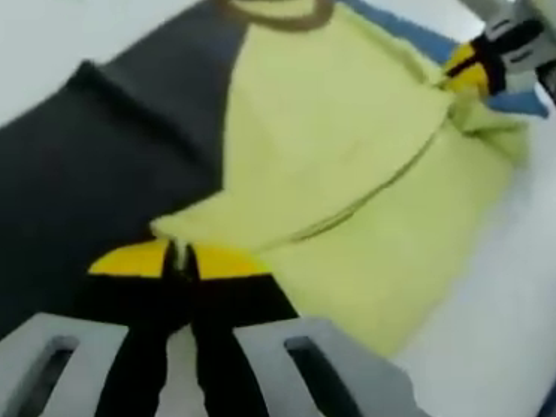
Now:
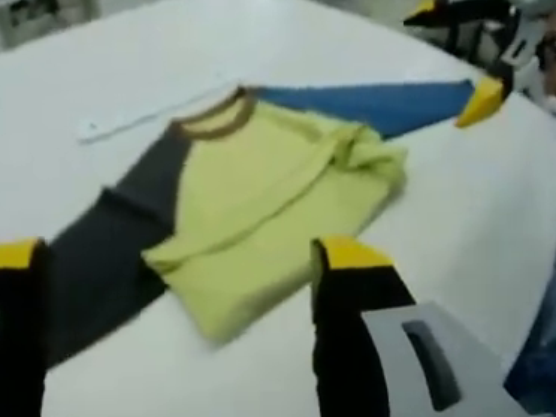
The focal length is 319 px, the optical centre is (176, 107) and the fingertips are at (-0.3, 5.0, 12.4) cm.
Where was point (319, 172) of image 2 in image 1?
[435, 129]
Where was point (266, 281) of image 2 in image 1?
[387, 292]
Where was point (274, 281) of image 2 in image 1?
[397, 293]
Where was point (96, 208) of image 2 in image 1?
[67, 93]
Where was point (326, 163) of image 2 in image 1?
[444, 118]
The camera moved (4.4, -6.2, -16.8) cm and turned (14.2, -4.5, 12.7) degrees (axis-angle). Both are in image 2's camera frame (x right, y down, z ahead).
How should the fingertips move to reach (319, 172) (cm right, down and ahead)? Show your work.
Match in image 1: (435, 129)
Lens distortion: too large to triangulate
Estimated depth ≈ 32.5 cm
Right of the camera ≈ 15.9 cm
Down from the camera ≈ 7.2 cm
Offset = (right, down, depth) - fingertips = (15.9, 7.2, 32.5) - (-0.3, 5.0, 12.4) = (16.2, 2.2, 20.1) cm
If I closed now, would that point be between the fingertips? no
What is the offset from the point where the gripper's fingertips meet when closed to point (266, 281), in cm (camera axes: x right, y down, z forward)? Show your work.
Match in image 1: (387, 292)
Lens distortion: too large to triangulate
Estimated depth ≈ 23.3 cm
Right of the camera ≈ 7.6 cm
Down from the camera ≈ 14.7 cm
Offset = (right, down, depth) - fingertips = (7.6, 14.7, 23.3) - (-0.3, 5.0, 12.4) = (7.9, 9.7, 10.9) cm
If I closed now, would that point be between the fingertips? no
